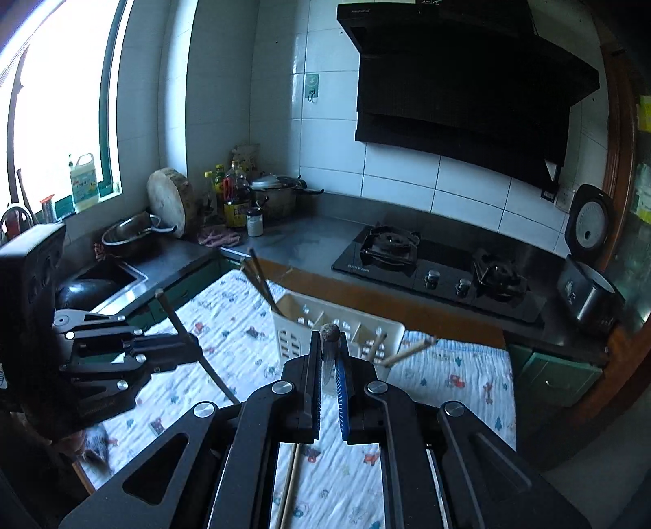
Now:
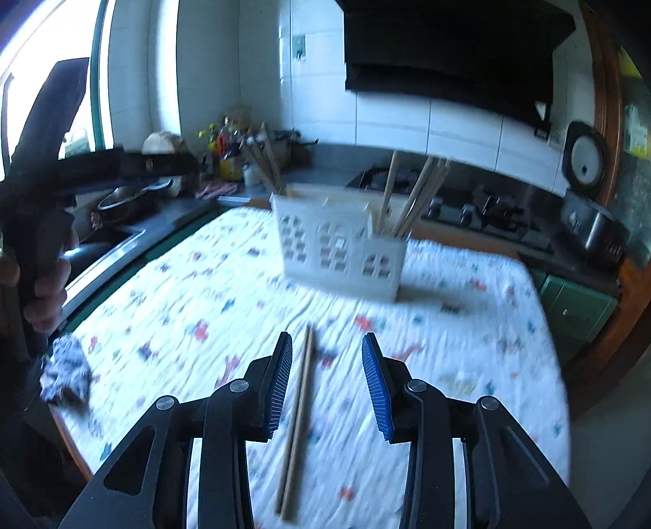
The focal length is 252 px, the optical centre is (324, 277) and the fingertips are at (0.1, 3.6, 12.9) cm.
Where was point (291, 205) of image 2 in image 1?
[288, 321]
